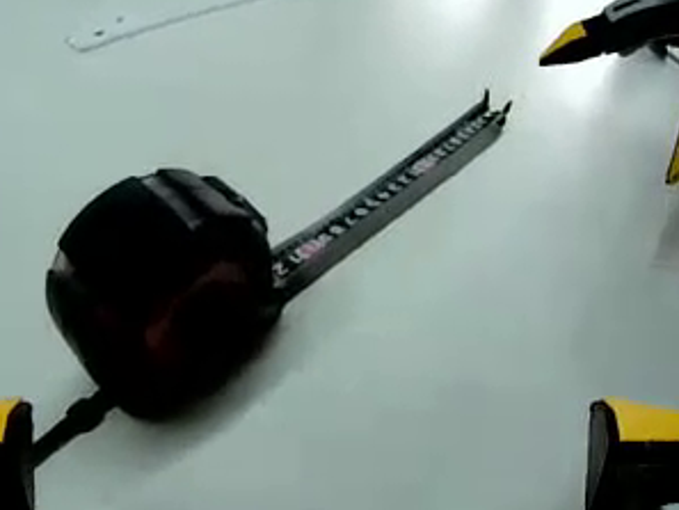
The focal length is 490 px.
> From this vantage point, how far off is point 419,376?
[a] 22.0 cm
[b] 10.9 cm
a
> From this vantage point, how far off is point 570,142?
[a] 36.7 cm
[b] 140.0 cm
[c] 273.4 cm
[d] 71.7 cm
a
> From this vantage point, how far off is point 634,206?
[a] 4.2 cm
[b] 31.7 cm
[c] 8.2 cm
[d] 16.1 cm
b
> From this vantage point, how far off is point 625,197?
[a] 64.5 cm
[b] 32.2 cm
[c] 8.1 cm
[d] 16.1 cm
b
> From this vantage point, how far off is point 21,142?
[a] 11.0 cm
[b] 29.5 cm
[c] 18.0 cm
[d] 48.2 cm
b
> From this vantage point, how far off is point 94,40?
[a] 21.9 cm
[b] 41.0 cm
b
